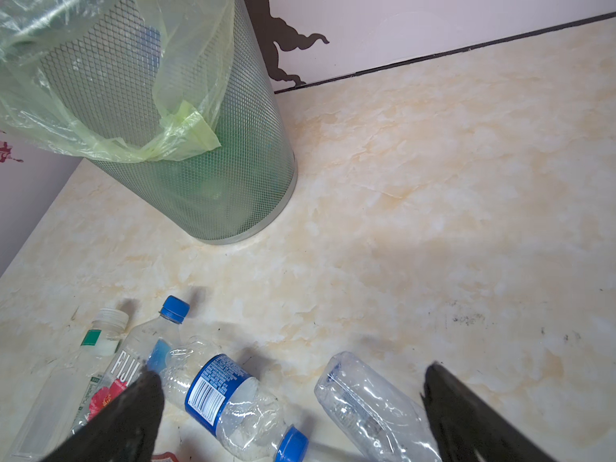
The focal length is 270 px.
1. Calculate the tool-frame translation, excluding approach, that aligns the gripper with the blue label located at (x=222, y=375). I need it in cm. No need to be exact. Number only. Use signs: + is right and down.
(-6, 14)
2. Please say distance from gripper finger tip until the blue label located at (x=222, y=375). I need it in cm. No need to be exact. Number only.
19
